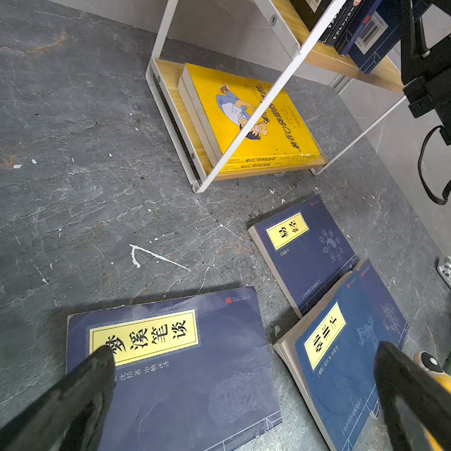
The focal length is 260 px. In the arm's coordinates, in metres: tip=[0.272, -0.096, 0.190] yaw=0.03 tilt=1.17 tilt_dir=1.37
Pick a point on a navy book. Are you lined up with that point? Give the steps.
Navy book: pixel (193, 400)
Spot straight below the gripper: (145, 397)
Error right in the image ≈ 0.041 m
Error up in the image ≈ -0.001 m
Image right, in the arm's axes = (cos(yaw), sin(yaw)) = (cos(0.03), sin(0.03)) = (1.000, 0.030)
Image up, in the arm's axes = (-sin(yaw), cos(yaw)) = (-0.030, 1.000)
Move = error right × image right + error up × image up = 0.041 × (1.000, 0.030) + (-0.001) × (-0.030, 1.000) = (0.041, 0.000) m
New position = tip + move = (0.272, -0.096) + (0.041, 0.000) = (0.313, -0.096) m
Length of the move = √(0.041² + 0.000²) = 0.041 m
Lined up (within 0.02 m)? 0.041 ≥ 0.02, so no
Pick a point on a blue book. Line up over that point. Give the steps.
Blue book: pixel (299, 239)
Spot straight below the gripper: (145, 397)
Error right in the image ≈ 0.192 m
Error up in the image ≈ 0.195 m
Image right, in the arm's axes = (cos(yaw), sin(yaw)) = (cos(0.03), sin(0.03)) = (1.000, 0.030)
Image up, in the arm's axes = (-sin(yaw), cos(yaw)) = (-0.030, 1.000)
Move = error right × image right + error up × image up = 0.192 × (1.000, 0.030) + 0.195 × (-0.030, 1.000) = (0.186, 0.201) m
New position = tip + move = (0.272, -0.096) + (0.186, 0.201) = (0.458, 0.105) m
Length of the move = √(0.186² + 0.201²) = 0.274 m
Already lined up (within 0.02 m)? 0.274 ≥ 0.02, so no
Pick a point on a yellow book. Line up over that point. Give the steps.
Yellow book: pixel (221, 96)
Spot straight below the gripper: (145, 397)
Error right in the image ≈ 0.022 m
Error up in the image ≈ 0.330 m
Image right, in the arm's axes = (cos(yaw), sin(yaw)) = (cos(0.03), sin(0.03)) = (1.000, 0.030)
Image up, in the arm's axes = (-sin(yaw), cos(yaw)) = (-0.030, 1.000)
Move = error right × image right + error up × image up = 0.022 × (1.000, 0.030) + 0.330 × (-0.030, 1.000) = (0.012, 0.331) m
New position = tip + move = (0.272, -0.096) + (0.012, 0.331) = (0.284, 0.235) m
Length of the move = √(0.012² + 0.331²) = 0.331 m
Already lined up (within 0.02 m)? 0.331 ≥ 0.02, so no
